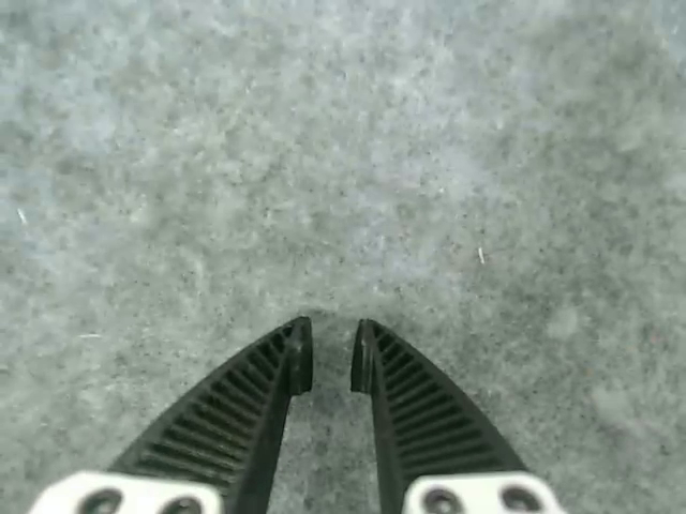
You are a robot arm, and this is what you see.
Q1. What depth does the camera see the spot at pixel [556, 137] at in centimetres? Roughly is fine.
A1. 13

Q2. Camera distance of the spot at pixel [49, 297] in centimetres? Roughly is fine.
A2. 12

Q3. Which sits further from the lens, the spot at pixel [528, 395] or the spot at pixel [490, 427]?
A3. spot at pixel [528, 395]

Q4. distance camera the spot at pixel [31, 297]
Measure in centimetres. Roughly is fine.
A4. 12

Q5. Any idea how far the spot at pixel [556, 137] is from the spot at pixel [528, 395] in centimetres? Roughly is fine.
A5. 7

Q6. What's the distance from my viewpoint to the spot at pixel [72, 401] in centimetres? Roughly is fine.
A6. 12

Q7. Could you tell me how far apart the spot at pixel [72, 401] and the spot at pixel [31, 297] really are in centimetres? Roughly is fine.
A7. 3

Q8. Where along the depth axis is the spot at pixel [25, 473], counting from the camera in centimetres? Roughly is fine.
A8. 12

